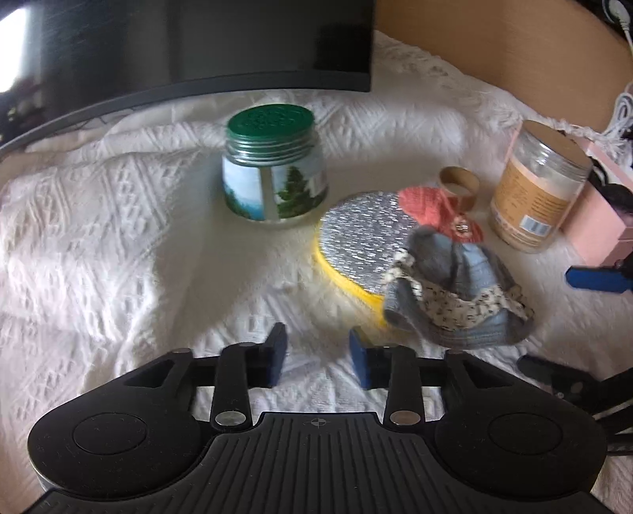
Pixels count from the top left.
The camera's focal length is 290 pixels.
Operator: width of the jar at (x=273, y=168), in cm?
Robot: 7.4 cm
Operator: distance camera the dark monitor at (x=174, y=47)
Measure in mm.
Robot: 200 mm
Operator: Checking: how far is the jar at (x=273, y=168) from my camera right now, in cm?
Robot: 18.6 cm
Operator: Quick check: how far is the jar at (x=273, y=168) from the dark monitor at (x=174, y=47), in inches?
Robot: 7.0 in
